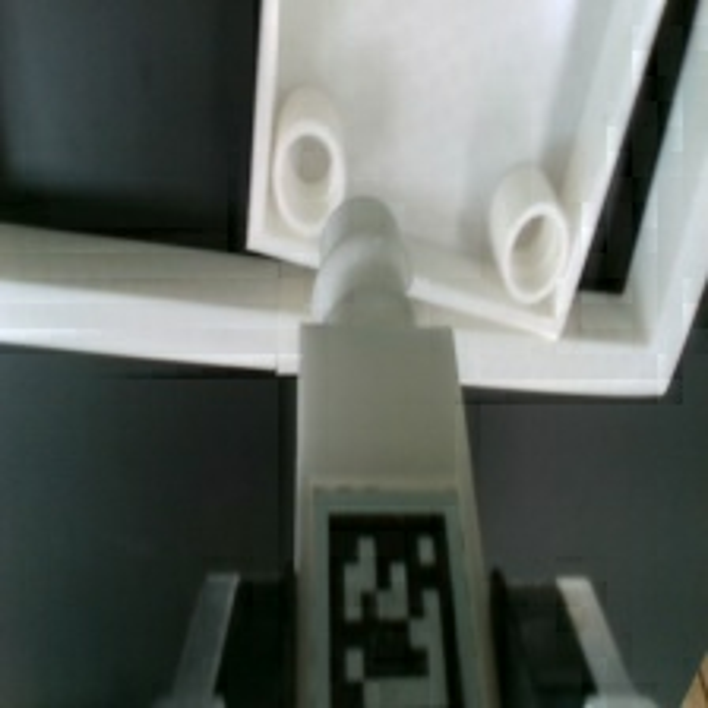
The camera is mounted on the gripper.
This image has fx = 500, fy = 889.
Which has the larger depth value, the point at 529,257 or the point at 545,466? The point at 545,466 lies farther out.
Which has the larger depth value, the point at 646,538 or the point at 542,393? The point at 646,538 lies farther out.
Which has the larger depth value, the point at 83,633 or the point at 595,260? The point at 83,633 lies farther out.
